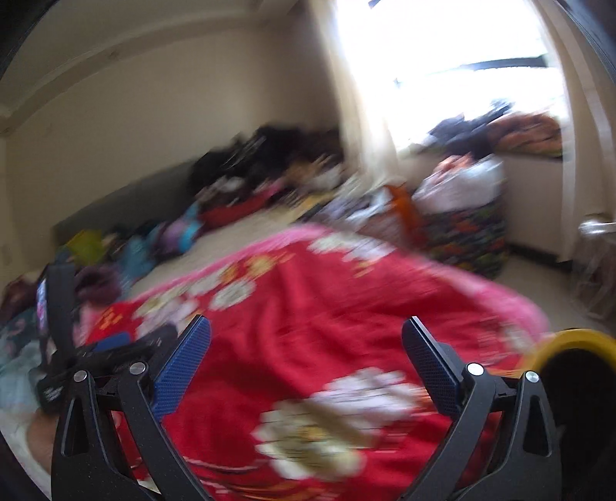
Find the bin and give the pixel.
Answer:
(574,343)

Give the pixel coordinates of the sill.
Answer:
(534,155)

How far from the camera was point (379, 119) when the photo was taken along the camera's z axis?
1.541 metres

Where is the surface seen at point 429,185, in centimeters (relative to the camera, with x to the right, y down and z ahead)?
(62.5, -34.2, 106.1)

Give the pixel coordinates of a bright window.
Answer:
(443, 50)

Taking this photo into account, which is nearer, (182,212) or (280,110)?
(182,212)

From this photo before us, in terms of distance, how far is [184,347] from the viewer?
84mm

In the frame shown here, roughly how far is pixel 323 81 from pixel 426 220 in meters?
1.837

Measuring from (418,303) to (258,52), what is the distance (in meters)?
3.109

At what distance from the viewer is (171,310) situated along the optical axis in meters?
0.536

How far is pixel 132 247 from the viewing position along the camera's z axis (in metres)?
1.075

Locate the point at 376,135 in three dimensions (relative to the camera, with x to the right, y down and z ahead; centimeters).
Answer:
(53.4, -89.3, 159.6)

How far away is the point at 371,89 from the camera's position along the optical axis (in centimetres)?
146.3

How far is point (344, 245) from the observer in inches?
25.11

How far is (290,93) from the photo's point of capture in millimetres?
2313

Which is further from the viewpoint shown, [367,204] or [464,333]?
[367,204]

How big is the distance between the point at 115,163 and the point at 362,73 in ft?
8.231

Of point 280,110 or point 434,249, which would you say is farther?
point 280,110

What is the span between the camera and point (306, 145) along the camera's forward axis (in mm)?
1656

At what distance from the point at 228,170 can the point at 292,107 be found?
1.318 meters

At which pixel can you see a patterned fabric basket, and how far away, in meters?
(466, 231), 0.965 meters
